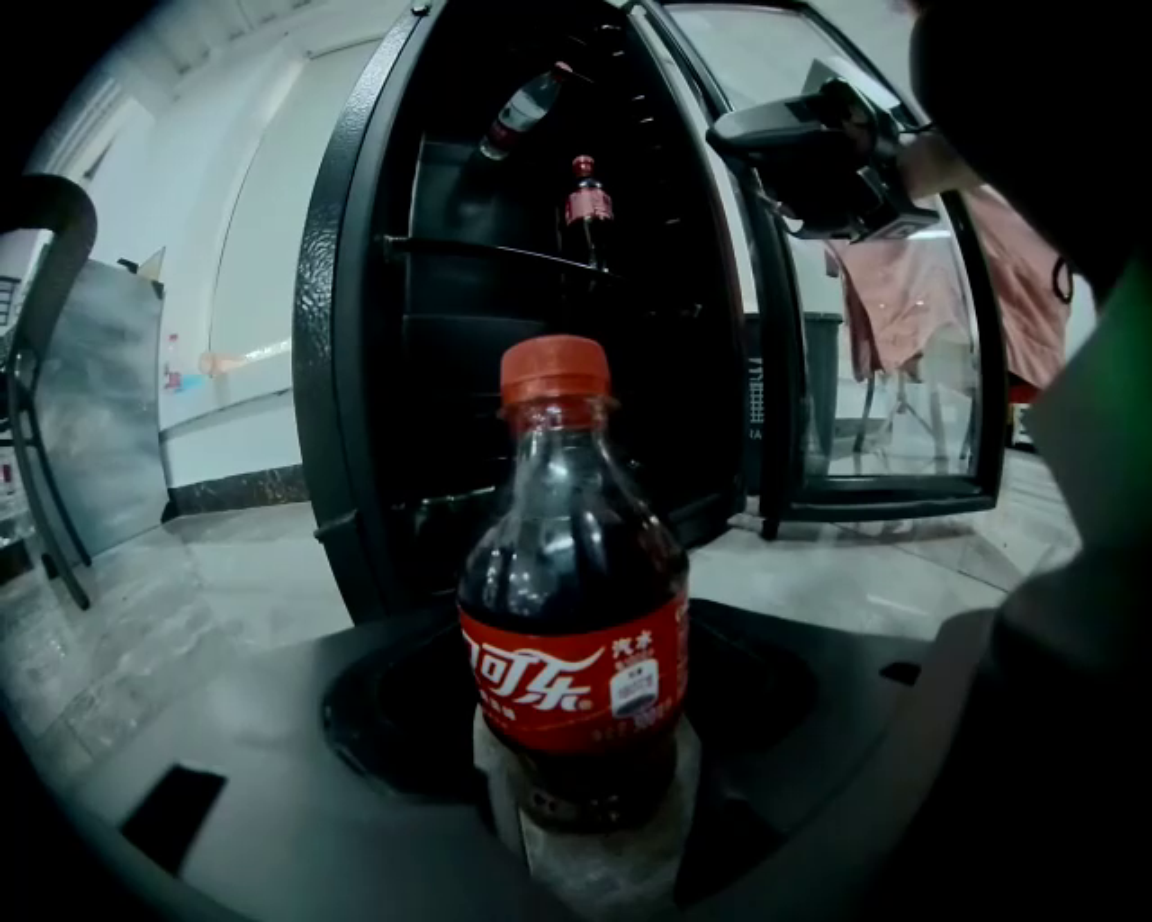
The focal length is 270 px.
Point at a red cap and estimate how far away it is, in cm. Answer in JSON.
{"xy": [546, 366], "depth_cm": 10.2}
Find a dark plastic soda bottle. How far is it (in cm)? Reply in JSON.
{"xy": [573, 591], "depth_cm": 8.0}
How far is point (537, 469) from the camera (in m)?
0.100
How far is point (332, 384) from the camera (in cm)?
9.0
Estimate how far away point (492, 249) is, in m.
0.152
